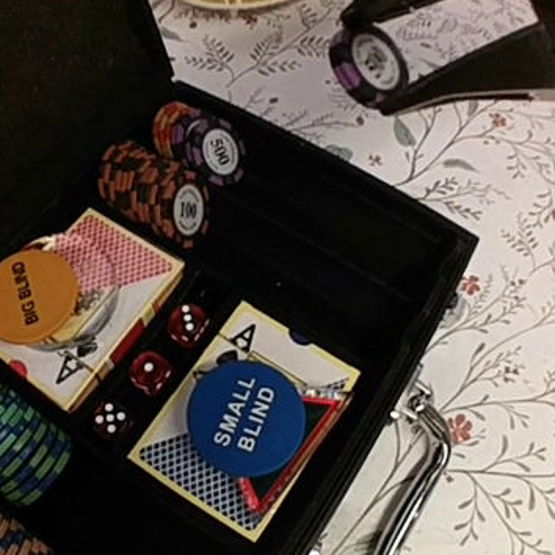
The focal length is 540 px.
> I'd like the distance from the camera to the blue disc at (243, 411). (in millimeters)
214 mm, roughly.
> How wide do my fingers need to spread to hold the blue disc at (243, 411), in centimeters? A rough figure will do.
The blue disc at (243, 411): about 5 cm.
